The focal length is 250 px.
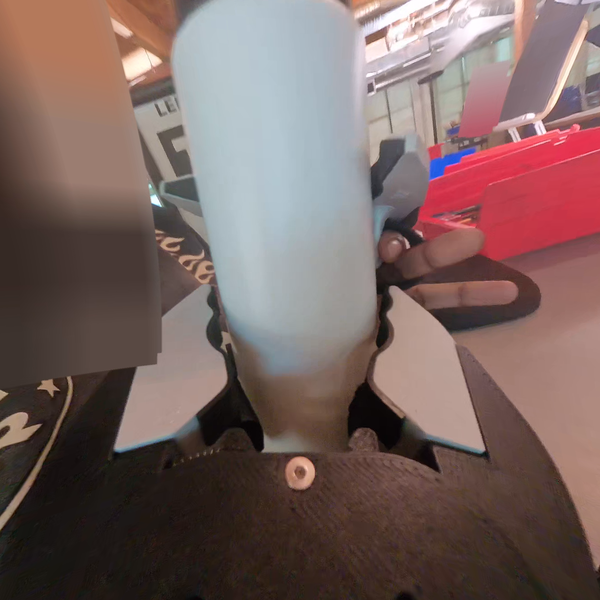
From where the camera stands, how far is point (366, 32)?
354.5 cm

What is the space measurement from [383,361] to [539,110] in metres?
1.236

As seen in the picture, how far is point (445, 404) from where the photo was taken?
0.068 metres

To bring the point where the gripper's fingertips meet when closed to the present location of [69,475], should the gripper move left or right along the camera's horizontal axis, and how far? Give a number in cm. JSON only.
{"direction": "left", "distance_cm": 4.8}

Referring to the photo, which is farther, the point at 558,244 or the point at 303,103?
the point at 558,244

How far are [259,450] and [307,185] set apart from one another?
0.372 feet

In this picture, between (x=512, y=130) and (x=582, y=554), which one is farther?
(x=512, y=130)

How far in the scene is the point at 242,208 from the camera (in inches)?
3.22

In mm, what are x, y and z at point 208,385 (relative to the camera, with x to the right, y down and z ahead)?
(-26, 24, 72)

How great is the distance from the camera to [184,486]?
1.88 inches

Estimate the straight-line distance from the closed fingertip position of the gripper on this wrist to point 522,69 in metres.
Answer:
1.403

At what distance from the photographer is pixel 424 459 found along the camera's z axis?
6.1 cm

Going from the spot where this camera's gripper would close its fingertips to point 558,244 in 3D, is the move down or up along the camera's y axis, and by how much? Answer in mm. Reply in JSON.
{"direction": "up", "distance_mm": 63}

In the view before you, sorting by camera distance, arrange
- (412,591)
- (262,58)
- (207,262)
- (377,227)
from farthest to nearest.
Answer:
(207,262) > (377,227) > (262,58) > (412,591)

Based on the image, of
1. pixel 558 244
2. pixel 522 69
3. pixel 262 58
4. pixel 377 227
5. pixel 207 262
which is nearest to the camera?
pixel 262 58

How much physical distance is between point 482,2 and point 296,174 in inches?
272.13

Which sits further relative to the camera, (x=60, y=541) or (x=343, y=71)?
(x=343, y=71)

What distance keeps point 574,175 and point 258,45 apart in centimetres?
38.5

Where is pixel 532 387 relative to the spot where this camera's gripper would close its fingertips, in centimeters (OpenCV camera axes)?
(15.8, 6.8, 2.7)

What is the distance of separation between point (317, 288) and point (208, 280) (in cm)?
21.4

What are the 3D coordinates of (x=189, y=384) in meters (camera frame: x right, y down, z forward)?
(-0.031, 0.024, 0.072)

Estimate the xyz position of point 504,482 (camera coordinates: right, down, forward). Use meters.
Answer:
(0.043, 0.038, 0.052)

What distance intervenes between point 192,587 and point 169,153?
584mm

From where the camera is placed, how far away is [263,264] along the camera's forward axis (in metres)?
0.086

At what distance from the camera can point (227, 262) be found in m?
0.092

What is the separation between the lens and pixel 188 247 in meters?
0.288

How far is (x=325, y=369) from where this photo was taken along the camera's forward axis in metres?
0.099
